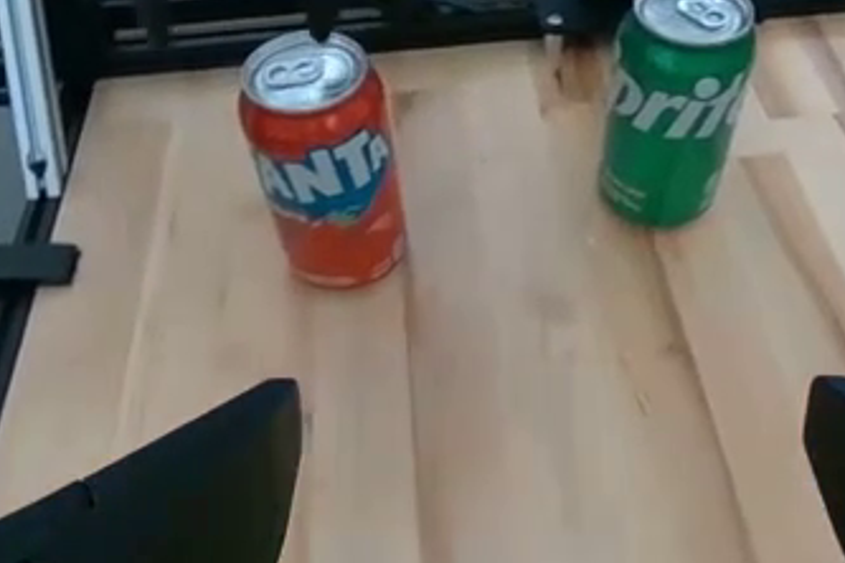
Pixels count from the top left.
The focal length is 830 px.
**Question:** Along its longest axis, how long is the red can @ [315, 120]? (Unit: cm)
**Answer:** That's around 12.7 cm.

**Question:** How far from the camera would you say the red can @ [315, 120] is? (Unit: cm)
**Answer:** Around 34.5 cm.

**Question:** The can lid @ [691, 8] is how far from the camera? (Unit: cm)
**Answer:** Depth: 37.5 cm.

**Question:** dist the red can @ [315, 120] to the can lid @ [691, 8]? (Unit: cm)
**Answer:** 17.7 cm

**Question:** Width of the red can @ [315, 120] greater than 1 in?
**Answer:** Yes

